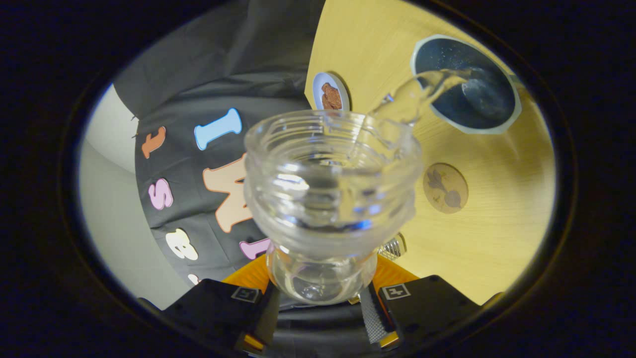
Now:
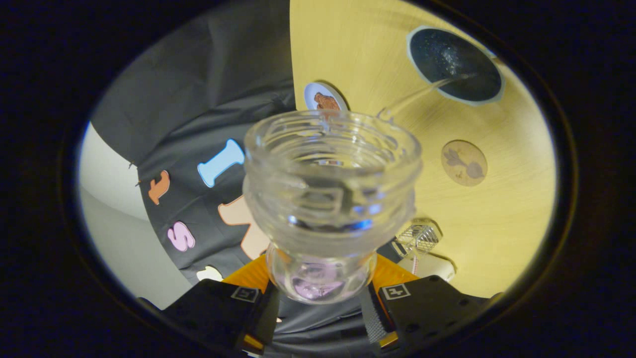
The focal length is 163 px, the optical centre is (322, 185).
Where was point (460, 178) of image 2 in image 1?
[437, 202]
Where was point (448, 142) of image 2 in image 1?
[435, 164]
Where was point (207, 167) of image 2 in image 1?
[203, 130]
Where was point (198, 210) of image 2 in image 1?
[184, 170]
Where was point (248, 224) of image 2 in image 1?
[227, 194]
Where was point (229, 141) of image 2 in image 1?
[231, 110]
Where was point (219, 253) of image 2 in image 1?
[193, 217]
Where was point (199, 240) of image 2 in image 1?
[177, 201]
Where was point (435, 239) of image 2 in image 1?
[397, 253]
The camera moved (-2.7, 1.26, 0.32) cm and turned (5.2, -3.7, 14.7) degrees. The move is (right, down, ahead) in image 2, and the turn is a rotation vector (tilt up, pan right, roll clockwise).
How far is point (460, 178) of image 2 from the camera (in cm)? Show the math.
In image 1: (437, 202)
Lens distortion: too large to triangulate
Estimated depth ~ 19.4 cm
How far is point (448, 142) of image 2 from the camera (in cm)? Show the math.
In image 1: (435, 164)
Lens distortion: too large to triangulate
Estimated depth ~ 18.2 cm
